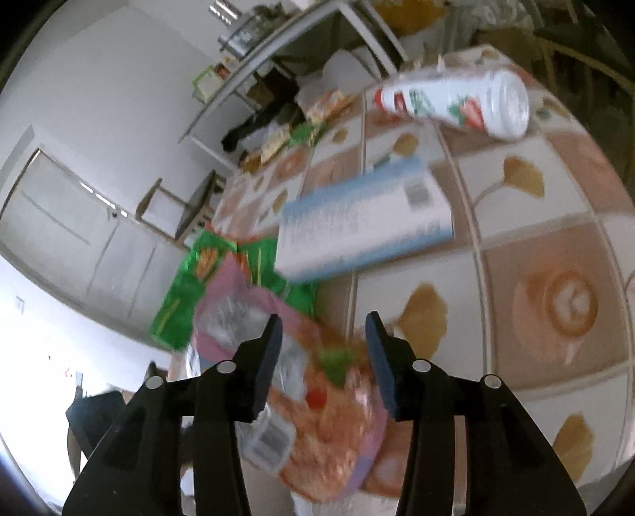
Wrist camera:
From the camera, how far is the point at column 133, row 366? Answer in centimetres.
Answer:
Approximately 119.8 cm.
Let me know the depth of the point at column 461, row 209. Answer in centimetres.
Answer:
The depth is 16.2 cm.
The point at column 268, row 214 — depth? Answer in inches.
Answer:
Estimated at 14.1 in.
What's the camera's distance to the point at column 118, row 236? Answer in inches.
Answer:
The depth is 53.7 in.
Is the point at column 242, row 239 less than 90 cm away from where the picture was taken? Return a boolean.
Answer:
True
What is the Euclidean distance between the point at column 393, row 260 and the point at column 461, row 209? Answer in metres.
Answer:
It's about 0.067 m.
